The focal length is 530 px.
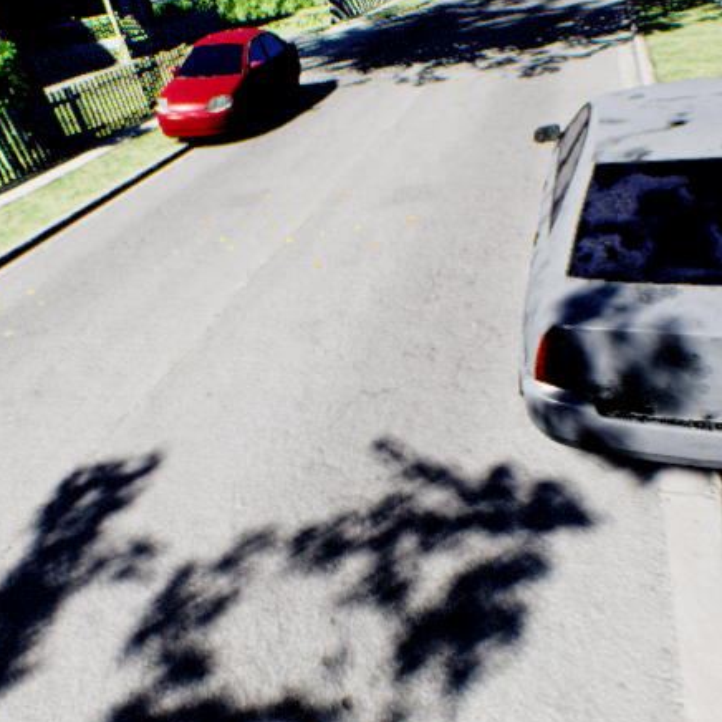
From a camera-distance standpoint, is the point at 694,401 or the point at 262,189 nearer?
the point at 694,401

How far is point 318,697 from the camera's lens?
8.05 ft

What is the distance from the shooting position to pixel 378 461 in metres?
3.65

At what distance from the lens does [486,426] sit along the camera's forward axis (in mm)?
3782

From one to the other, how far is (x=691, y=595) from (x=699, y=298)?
4.86 ft

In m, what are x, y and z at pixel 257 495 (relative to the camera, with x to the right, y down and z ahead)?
(-0.71, 0.93, 3.55)

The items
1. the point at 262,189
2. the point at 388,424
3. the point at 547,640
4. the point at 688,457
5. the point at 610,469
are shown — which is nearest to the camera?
the point at 547,640

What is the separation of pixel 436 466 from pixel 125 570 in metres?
2.10

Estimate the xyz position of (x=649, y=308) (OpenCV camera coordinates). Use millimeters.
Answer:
(1412, -243, 2645)

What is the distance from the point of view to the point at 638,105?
3.75 metres

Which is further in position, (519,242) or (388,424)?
(519,242)

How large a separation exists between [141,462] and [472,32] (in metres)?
19.3

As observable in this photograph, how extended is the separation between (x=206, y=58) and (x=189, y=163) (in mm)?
2849

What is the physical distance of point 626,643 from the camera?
2478 mm

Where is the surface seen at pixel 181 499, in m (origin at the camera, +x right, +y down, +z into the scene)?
(-1.26, 0.98, 3.62)

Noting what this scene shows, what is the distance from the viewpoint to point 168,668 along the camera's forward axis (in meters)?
2.67

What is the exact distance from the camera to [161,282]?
655cm

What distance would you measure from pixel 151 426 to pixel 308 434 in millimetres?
1384

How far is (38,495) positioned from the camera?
3850 millimetres

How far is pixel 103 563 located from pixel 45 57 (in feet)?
118

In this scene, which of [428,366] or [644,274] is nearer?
[644,274]

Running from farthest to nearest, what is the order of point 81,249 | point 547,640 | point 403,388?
1. point 81,249
2. point 403,388
3. point 547,640

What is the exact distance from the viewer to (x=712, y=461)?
2763 mm
